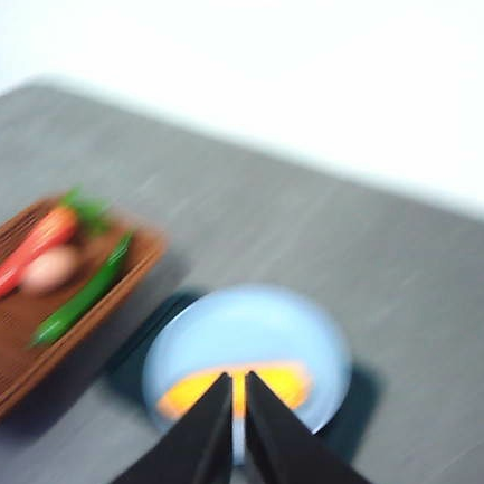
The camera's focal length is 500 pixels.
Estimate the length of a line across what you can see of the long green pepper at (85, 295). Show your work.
True span ≈ 14.8 cm
Edge pixels: (40, 343), (127, 251)
Apparent span = √((127 − 40)² + (343 − 251)²) = 127 px
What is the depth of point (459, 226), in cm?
73.4
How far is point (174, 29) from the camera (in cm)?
81.0
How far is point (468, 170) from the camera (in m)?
0.72
